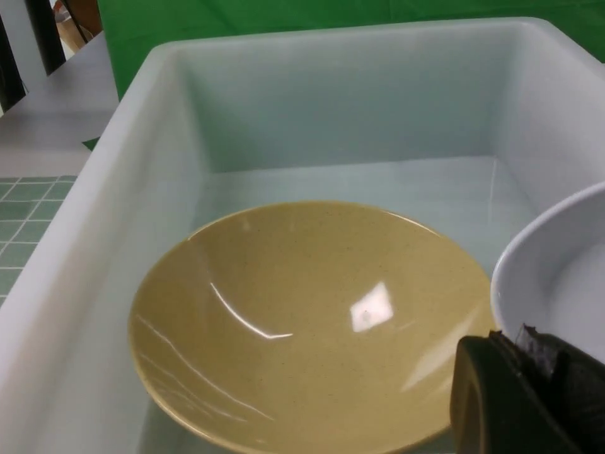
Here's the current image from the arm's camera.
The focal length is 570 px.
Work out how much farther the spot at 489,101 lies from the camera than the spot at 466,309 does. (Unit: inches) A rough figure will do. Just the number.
11
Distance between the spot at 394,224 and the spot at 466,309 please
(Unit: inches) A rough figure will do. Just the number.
4
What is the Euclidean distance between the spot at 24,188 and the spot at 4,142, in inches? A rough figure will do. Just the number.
6
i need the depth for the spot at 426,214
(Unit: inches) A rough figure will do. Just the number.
23
